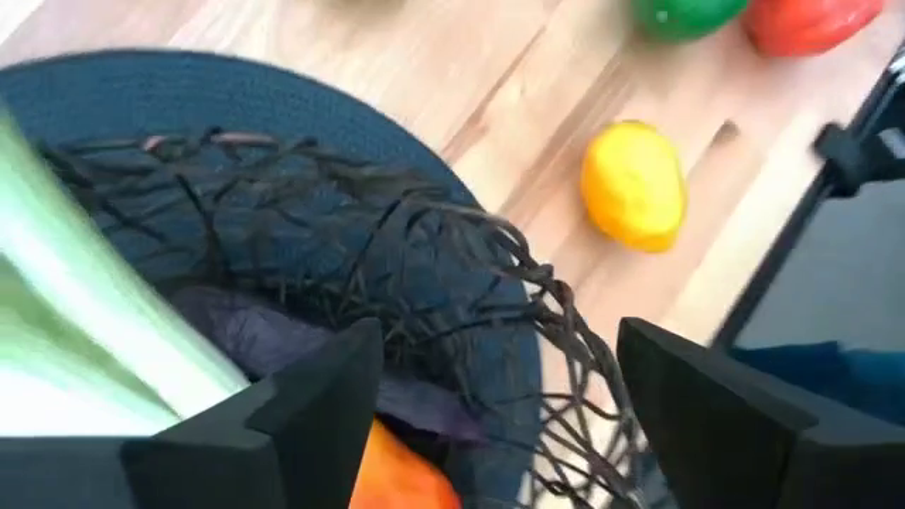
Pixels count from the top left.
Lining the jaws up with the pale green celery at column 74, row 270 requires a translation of 11.4 cm to the left and 1.0 cm up.
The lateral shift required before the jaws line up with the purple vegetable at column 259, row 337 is 9.7 cm to the left.
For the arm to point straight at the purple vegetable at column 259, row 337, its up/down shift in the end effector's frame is 4.5 cm down.
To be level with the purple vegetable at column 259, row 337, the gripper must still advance 8.0 cm.
